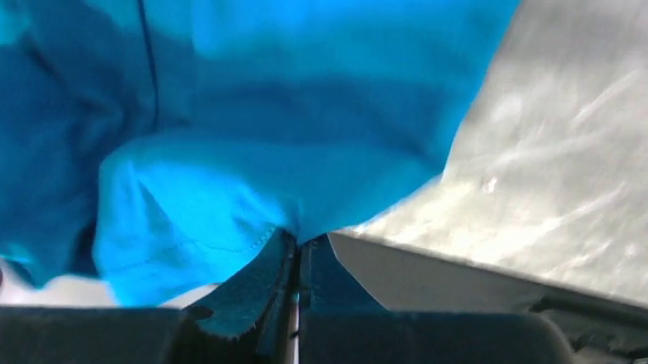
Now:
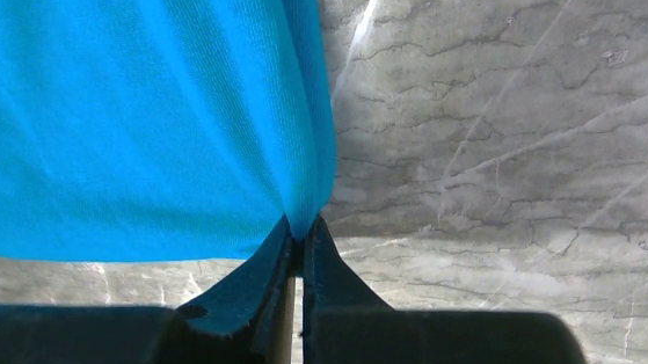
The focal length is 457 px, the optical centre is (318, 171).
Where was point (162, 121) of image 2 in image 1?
out of view
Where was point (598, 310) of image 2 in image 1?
out of view
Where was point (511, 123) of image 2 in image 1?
out of view
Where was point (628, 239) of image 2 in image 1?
out of view
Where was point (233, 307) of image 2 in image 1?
on the gripper
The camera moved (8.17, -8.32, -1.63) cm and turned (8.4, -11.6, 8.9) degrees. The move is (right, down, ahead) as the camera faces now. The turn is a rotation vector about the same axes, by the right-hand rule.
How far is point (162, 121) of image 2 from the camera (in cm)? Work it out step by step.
Same point in image 1: out of view, so can't triangulate
Depth ≈ 12.8 cm
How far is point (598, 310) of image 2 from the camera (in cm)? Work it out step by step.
Same point in image 1: out of view, so can't triangulate
Depth ≈ 14.5 cm
